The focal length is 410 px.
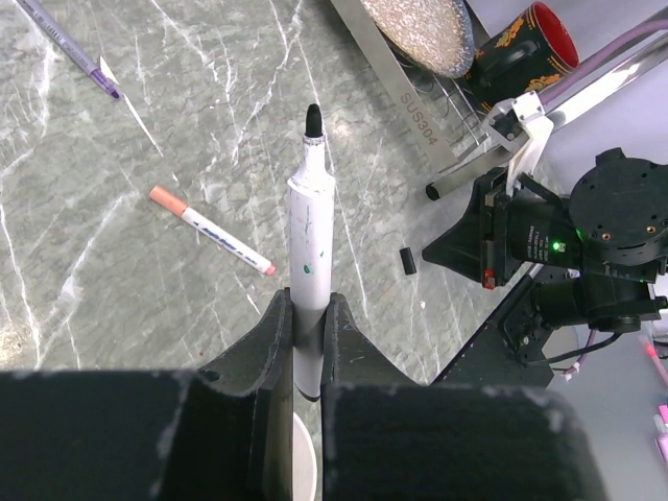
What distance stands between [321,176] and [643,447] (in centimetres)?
79.1

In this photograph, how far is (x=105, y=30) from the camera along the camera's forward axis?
354 mm

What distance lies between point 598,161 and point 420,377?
275mm

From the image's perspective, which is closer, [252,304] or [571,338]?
[252,304]

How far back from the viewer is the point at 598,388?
609 mm

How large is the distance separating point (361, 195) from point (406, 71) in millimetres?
210

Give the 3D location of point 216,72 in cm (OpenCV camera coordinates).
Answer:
(-11.5, -17.9, 40.3)

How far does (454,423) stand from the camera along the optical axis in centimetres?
3.4

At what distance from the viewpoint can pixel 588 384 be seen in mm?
598

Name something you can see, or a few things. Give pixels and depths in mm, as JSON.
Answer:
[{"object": "purplish pen", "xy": [68, 48], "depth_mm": 327}, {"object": "orange-ended pen", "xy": [214, 232], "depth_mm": 351}, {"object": "black-tipped pen", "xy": [311, 223], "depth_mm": 108}]

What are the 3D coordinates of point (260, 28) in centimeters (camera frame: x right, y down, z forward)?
(-7.9, -24.7, 44.6)

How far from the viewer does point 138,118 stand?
1.148ft

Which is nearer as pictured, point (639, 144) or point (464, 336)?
point (464, 336)

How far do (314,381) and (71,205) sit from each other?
0.872 feet

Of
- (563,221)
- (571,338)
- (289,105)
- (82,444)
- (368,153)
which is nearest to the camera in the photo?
(82,444)

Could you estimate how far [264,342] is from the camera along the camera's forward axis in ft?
0.33

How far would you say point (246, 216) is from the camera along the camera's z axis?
38.0 cm

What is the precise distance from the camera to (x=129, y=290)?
31.2 cm
